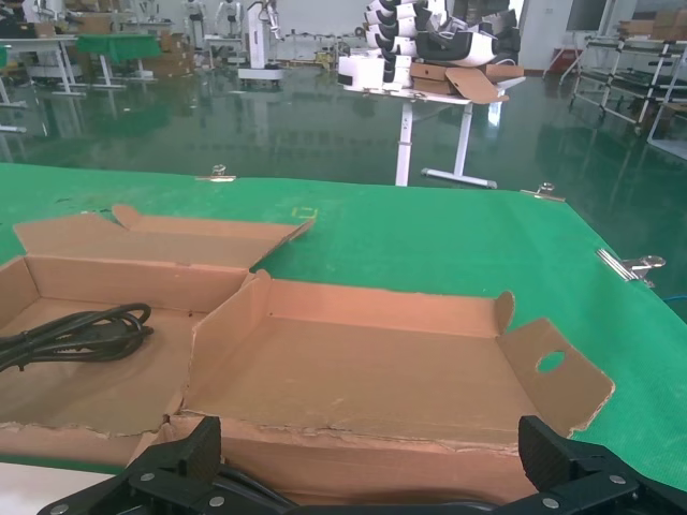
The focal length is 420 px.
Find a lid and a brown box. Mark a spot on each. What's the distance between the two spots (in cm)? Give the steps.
Lid: at (87, 236), depth ≈ 49.6 cm
Brown box: at (351, 394), depth ≈ 31.5 cm
Offset across the image ≈ 33.7 cm
Depth offset = 49.6 − 31.5 = 18.1 cm
Straight-line distance = √(offset across the image² + depth offset²) = √(33.7² + 18.1²) = 38.3 cm
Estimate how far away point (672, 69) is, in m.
3.37
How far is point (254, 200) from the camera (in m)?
0.68
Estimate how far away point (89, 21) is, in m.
4.36
